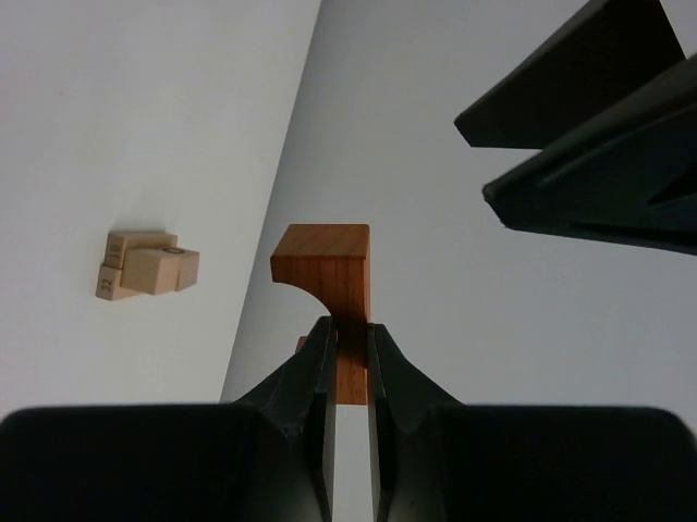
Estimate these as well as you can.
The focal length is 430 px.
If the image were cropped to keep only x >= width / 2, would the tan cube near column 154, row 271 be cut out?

yes

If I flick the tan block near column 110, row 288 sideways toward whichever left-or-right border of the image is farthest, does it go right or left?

right

